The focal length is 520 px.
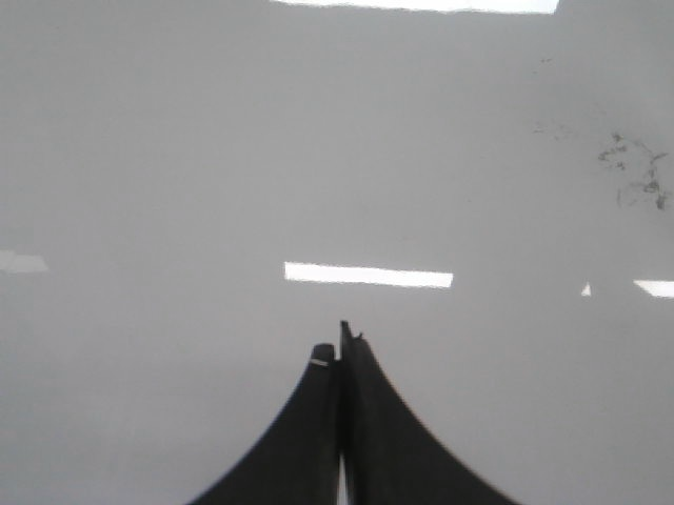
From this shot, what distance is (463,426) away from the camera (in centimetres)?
36.4

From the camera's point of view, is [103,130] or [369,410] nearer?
[369,410]

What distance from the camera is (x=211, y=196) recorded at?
385mm

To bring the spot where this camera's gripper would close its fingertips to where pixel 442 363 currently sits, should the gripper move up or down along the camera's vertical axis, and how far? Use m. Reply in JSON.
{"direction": "down", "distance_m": 0.056}

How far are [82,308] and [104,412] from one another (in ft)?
0.244

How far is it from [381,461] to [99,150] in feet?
1.241

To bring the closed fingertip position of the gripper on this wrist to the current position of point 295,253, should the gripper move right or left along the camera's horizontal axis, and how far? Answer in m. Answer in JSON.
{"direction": "left", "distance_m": 0.031}

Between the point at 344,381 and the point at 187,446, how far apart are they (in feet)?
1.007

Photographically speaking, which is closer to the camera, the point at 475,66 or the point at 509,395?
the point at 509,395

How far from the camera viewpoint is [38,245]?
37.7 centimetres

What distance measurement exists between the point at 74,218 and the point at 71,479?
0.181 metres

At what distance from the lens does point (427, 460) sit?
7.0 cm

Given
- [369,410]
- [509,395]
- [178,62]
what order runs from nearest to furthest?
[369,410], [509,395], [178,62]

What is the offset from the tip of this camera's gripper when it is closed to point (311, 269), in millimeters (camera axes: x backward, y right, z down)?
(-262, -20, -10)

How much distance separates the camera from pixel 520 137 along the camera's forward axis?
1.296 feet

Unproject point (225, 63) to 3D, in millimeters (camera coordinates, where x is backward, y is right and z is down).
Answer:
(-399, -83, -136)

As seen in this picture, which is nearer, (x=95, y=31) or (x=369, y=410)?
(x=369, y=410)

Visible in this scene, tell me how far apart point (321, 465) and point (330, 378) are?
0.024 metres

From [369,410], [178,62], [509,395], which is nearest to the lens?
[369,410]

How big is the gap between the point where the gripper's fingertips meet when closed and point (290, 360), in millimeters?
260

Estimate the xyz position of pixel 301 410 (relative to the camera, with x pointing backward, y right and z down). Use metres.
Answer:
(-0.084, -0.005, 0.028)

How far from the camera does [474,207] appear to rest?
0.387 m

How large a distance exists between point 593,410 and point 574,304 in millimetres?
74

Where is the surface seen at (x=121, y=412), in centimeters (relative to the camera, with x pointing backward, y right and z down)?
(-36.2, -14.7, 12.0)

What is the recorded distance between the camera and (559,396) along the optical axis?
36.7cm

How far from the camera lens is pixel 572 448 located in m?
0.362

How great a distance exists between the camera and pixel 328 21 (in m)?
0.405
